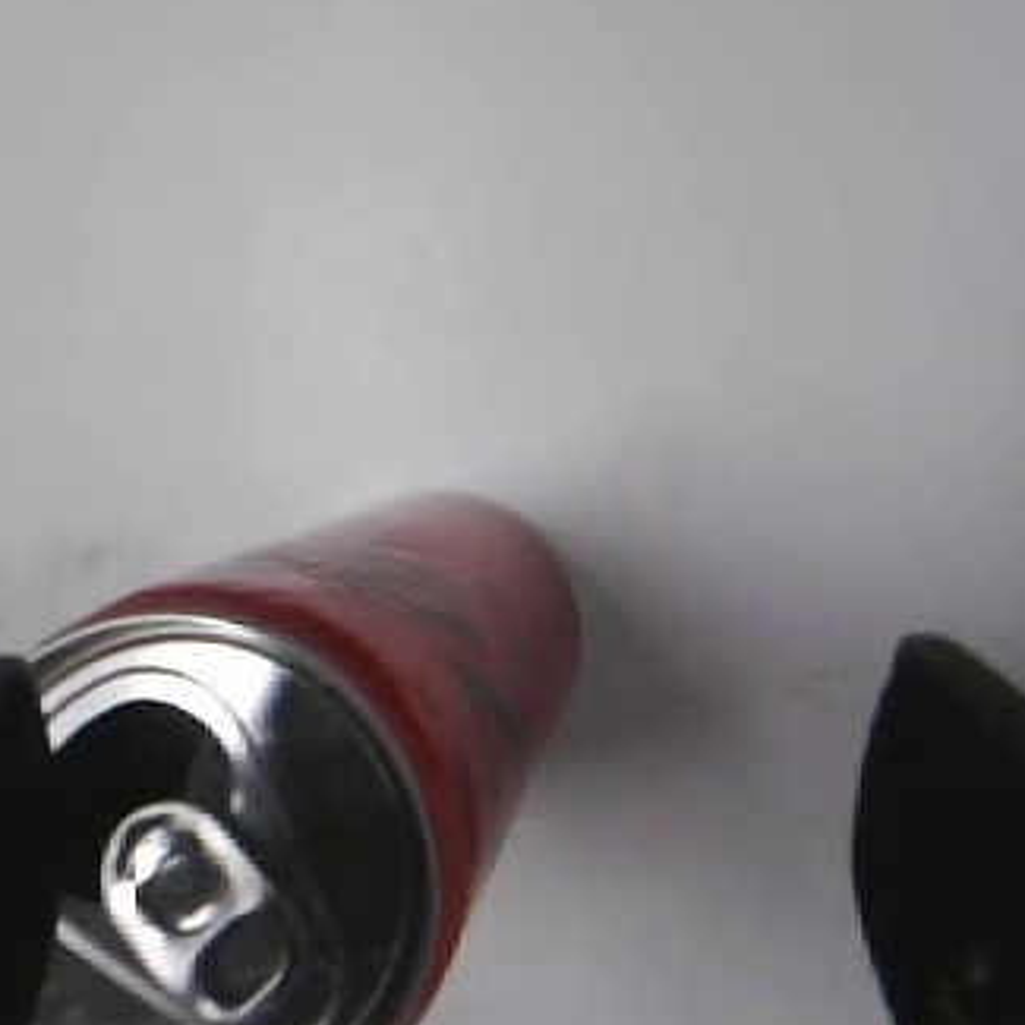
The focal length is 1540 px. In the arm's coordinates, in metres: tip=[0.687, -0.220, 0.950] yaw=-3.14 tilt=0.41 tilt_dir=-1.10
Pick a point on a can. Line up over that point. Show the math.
Can: pixel (288, 812)
Where the gripper would land: (505, 711)
Offset right in the image: about -0.016 m
Offset up in the image: about -0.005 m
Image right, in the arm's axes = (cos(yaw), sin(yaw)) = (cos(-3.14), sin(-3.14)) = (-1.000, -0.002)
Image up, in the arm's axes = (-sin(yaw), cos(yaw)) = (0.002, -1.000)
Move = offset right * image right + offset up * image up = -0.016 * (-1.000, -0.002) + (-0.005) * (0.002, -1.000) = (0.016, 0.005) m
New position = tip + move = (0.687, -0.220) + (0.016, 0.005) = (0.703, -0.215) m
Distance to move = sqrt(0.016^2 + 0.005^2) = 0.017 m
Lined up already (within 0.02 m)? 0.017 < 0.02, so yes
